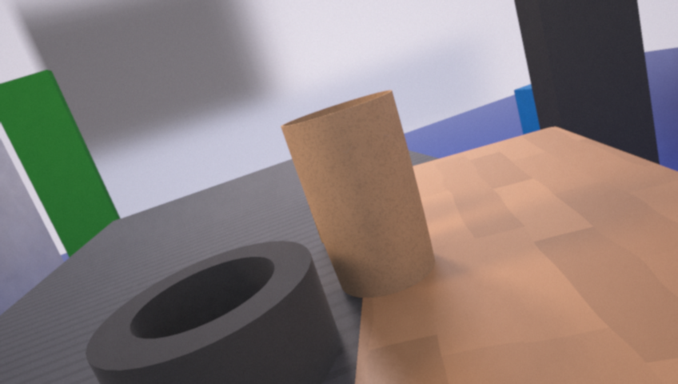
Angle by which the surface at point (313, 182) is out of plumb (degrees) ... 1
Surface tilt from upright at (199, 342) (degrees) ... 90
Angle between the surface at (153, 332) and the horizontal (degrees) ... 90
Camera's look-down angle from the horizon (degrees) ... 14
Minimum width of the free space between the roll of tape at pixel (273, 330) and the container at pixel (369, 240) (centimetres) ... 2
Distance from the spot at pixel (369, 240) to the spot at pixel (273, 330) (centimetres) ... 8
